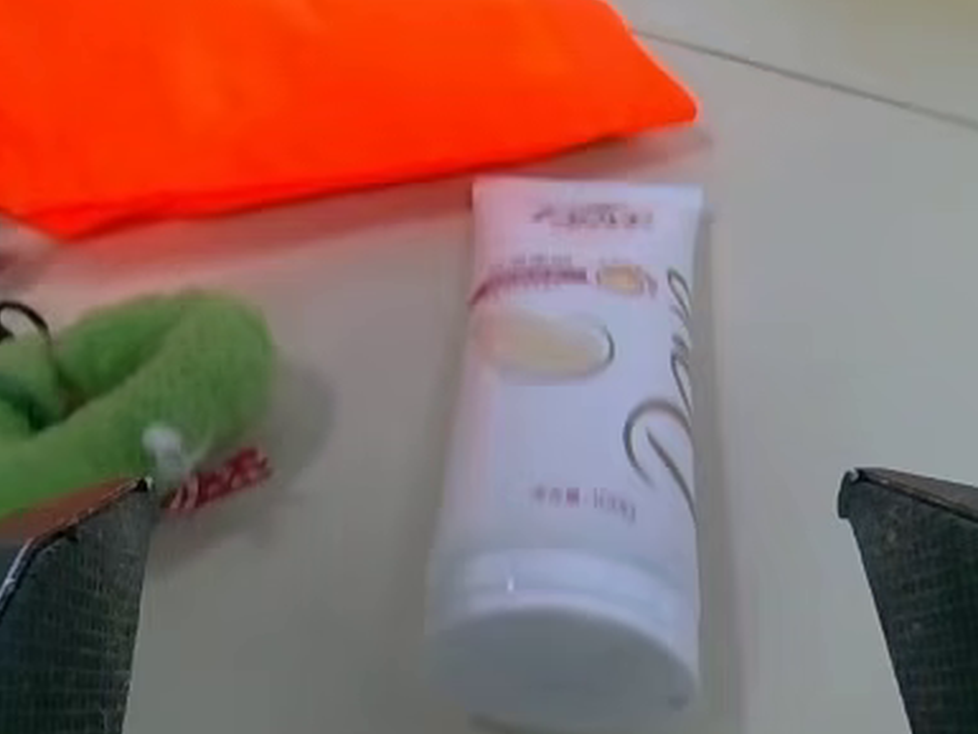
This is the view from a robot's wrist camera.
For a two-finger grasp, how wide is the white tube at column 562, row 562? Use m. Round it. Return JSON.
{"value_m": 0.04}

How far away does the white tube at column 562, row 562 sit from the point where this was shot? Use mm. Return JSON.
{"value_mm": 152}

